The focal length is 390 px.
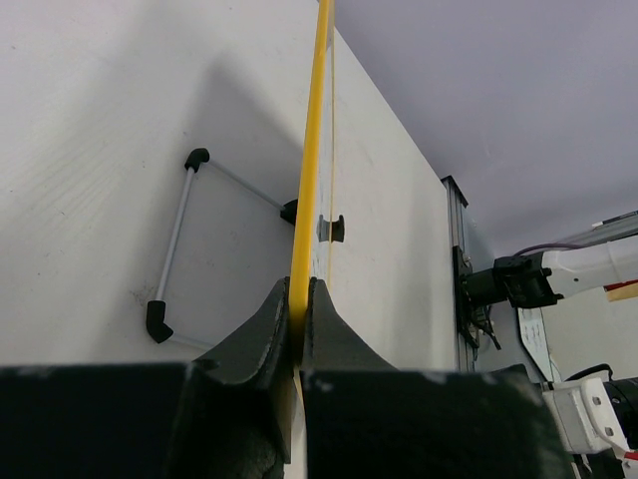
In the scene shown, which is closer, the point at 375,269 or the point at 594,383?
the point at 594,383

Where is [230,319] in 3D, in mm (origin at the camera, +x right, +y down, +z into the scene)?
(-63, 56, 288)

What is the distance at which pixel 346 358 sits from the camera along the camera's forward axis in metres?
0.079

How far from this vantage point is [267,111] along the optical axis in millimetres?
421

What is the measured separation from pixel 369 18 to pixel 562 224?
2.157 ft

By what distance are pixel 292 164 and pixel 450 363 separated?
372mm

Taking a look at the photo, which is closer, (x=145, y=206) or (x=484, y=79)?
(x=145, y=206)

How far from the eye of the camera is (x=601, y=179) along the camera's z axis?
0.839 meters

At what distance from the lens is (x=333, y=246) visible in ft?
1.402

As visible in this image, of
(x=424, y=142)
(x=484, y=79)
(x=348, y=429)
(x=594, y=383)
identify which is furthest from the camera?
(x=424, y=142)

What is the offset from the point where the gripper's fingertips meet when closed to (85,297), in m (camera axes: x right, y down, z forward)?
(-0.124, 0.013, 0.066)

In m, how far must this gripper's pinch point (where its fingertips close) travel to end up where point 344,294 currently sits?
0.268

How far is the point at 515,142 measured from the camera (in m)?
0.822

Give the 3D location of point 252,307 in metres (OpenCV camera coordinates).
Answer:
(-0.050, 0.050, 0.309)

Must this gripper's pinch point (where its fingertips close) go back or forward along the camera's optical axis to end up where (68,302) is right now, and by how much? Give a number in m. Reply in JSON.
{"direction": "forward", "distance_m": 0.059}

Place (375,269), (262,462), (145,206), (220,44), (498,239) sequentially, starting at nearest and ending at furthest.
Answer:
(262,462), (145,206), (220,44), (375,269), (498,239)

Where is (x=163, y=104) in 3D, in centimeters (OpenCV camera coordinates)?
(-12.1, -11.1, 30.9)

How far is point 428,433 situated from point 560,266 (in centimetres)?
65.3

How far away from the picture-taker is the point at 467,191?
93.0 centimetres

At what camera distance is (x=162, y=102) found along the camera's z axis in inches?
12.13

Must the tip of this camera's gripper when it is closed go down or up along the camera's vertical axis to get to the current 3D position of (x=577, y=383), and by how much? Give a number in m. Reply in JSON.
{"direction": "down", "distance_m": 0.090}

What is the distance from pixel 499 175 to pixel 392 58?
1.185ft

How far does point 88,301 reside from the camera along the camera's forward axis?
216mm

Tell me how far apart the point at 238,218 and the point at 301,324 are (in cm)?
23.4

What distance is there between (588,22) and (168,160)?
2.430ft

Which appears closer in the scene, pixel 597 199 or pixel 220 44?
pixel 220 44

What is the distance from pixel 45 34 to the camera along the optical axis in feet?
0.818
